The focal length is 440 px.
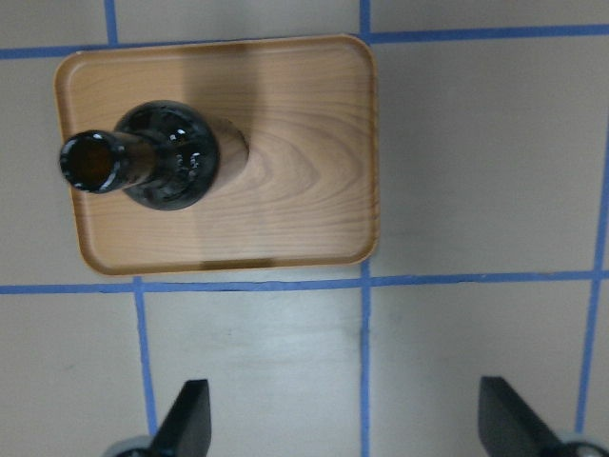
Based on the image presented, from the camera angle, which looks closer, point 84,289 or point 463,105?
point 463,105

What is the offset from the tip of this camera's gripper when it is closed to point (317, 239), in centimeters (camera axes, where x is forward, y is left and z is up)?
(29.4, 0.3, 4.6)

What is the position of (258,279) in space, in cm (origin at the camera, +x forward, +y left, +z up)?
(46.7, 5.3, -5.5)

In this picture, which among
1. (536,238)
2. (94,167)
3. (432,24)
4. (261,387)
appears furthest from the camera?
(261,387)

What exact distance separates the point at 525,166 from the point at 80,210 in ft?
1.49

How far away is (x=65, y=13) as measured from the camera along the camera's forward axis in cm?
42.1

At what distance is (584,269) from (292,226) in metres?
0.31

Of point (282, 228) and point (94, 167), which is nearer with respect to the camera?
point (94, 167)

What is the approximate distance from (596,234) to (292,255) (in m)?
0.31

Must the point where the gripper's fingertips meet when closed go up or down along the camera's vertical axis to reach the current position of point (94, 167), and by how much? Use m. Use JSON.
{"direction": "up", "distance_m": 0.086}

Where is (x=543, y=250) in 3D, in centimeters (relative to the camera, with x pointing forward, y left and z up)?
(45.6, -24.4, -2.4)

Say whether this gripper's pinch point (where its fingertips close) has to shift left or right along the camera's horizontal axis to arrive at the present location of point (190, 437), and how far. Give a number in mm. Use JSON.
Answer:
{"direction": "left", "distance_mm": 45}

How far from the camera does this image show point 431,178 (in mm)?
444

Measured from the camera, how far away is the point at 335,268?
1.520 feet

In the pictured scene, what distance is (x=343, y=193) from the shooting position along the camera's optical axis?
0.45 meters

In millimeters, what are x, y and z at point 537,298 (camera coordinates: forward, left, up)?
(466, -242, -75)

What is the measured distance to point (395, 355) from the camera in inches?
18.95

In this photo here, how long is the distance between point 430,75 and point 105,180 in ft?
1.09

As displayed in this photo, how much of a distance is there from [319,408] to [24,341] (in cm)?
33.8

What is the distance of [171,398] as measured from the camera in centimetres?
49.7

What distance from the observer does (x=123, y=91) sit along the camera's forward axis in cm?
43.2

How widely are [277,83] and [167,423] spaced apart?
364 millimetres

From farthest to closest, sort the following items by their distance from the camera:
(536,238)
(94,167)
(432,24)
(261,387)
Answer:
(261,387)
(536,238)
(432,24)
(94,167)

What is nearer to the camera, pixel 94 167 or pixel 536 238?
pixel 94 167

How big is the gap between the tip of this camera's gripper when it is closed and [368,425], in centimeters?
38.0

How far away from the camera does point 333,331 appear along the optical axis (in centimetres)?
47.7

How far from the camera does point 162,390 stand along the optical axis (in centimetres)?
49.5
